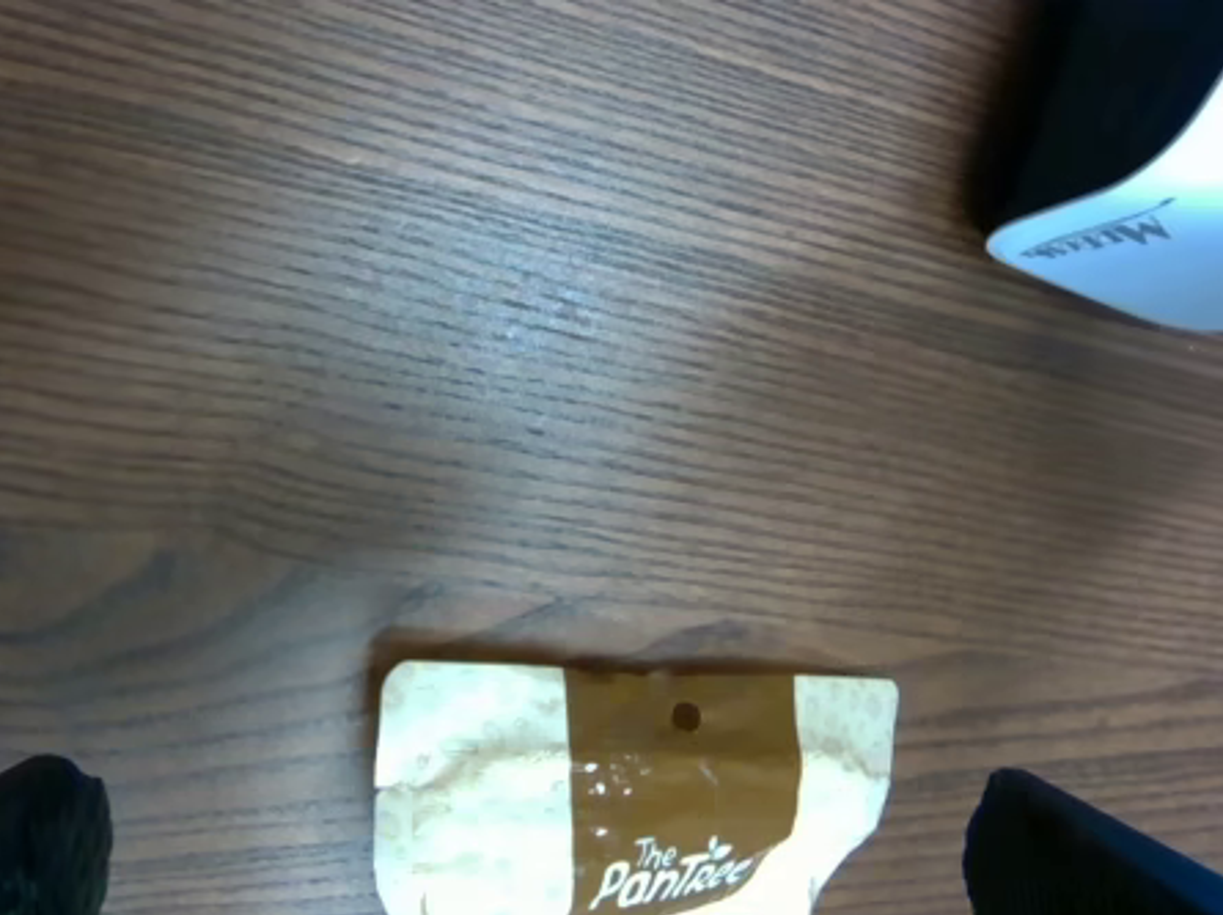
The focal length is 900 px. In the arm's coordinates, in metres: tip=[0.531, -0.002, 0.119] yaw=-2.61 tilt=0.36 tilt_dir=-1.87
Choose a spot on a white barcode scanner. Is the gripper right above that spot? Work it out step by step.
White barcode scanner: at (1191, 188)
Where the gripper would land: (381, 532)
Error right in the picture ≈ 0.155 m
Error up in the picture ≈ 0.077 m
Picture right, in the arm's axes = (cos(yaw), sin(yaw)) = (cos(-2.61), sin(-2.61)) = (-0.862, -0.507)
Picture up, in the arm's axes = (-sin(yaw), cos(yaw)) = (0.507, -0.862)
Move = error right × picture right + error up × picture up = 0.155 × (-0.862, -0.507) + 0.077 × (0.507, -0.862) = (-0.095, -0.145) m
New position = tip + move = (0.531, -0.002) + (-0.095, -0.145) = (0.436, -0.147) m
Length of the move = √((-0.095)² + (-0.145)²) = 0.173 m
Lined up (within 0.02 m)? 0.173 ≥ 0.02, so no
